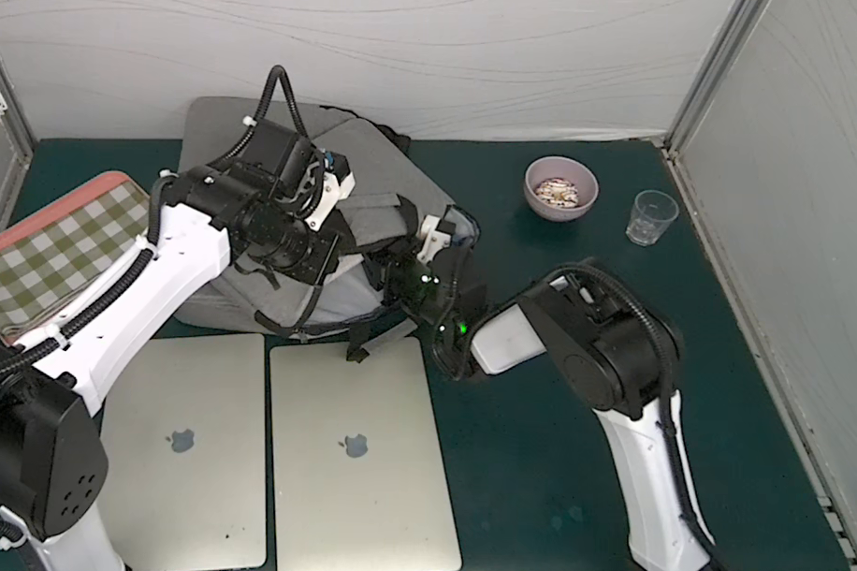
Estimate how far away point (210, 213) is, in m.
0.574
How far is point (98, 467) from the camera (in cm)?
49.6
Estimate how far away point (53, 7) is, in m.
1.022
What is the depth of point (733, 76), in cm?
112.1
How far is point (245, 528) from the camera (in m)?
0.818
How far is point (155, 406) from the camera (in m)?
0.914
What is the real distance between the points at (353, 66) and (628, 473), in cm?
73.9
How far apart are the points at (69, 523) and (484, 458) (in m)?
0.563
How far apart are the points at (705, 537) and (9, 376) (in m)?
0.637
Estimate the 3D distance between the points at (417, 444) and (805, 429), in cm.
55.4
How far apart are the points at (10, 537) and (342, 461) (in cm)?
44.5
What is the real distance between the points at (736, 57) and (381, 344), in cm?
74.5
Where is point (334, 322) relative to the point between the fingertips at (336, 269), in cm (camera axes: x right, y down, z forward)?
-0.1, 8.0, 8.7
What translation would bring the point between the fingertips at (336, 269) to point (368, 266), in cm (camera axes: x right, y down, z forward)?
4.6, 0.8, 12.3
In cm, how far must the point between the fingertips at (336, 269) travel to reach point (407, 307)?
13.8
